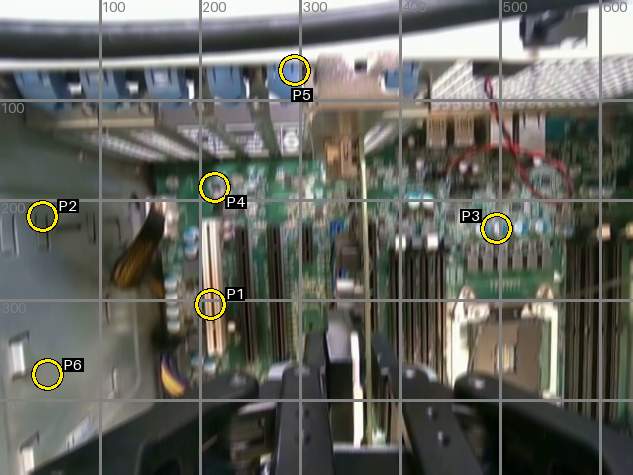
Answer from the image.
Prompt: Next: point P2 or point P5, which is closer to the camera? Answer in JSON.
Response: {"result": "point P5"}

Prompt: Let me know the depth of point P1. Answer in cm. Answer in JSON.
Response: {"result_cm": 24.5}

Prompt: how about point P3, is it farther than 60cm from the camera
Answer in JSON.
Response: {"result": false}

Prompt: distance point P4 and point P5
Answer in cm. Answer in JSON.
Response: {"result_cm": 13.9}

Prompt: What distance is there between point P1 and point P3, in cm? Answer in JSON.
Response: {"result_cm": 19.2}

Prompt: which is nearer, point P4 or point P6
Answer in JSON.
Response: {"result": "point P6"}

